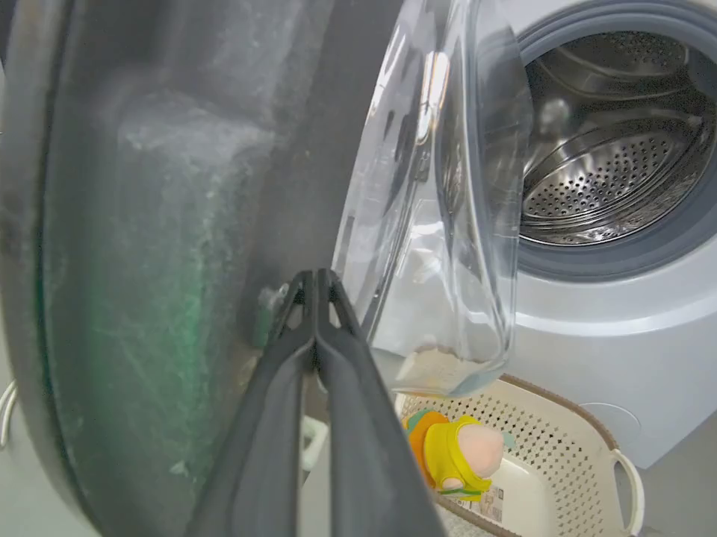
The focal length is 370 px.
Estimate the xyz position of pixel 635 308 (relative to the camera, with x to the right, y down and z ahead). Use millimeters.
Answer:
(375, 54, 522)

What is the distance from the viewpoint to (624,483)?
48.2 cm

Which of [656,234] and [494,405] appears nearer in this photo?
[656,234]

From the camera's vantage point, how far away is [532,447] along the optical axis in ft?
2.021

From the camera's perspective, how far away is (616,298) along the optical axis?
1.720ft

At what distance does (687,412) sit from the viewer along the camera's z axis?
1.822ft

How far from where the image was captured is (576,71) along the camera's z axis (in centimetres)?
70.7

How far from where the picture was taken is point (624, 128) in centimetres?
73.8

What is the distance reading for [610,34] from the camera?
39.4 centimetres

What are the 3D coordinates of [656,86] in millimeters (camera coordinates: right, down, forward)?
(549, -338, 687)

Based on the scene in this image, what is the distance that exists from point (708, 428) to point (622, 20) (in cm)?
81.6

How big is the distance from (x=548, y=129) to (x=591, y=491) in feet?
2.139

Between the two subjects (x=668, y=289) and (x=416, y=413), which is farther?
(x=416, y=413)

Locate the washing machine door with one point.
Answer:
(149, 223)

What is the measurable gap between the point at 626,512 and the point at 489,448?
0.559 ft

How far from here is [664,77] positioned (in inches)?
26.56

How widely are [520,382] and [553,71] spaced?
586 millimetres

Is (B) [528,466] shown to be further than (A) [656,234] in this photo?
Yes
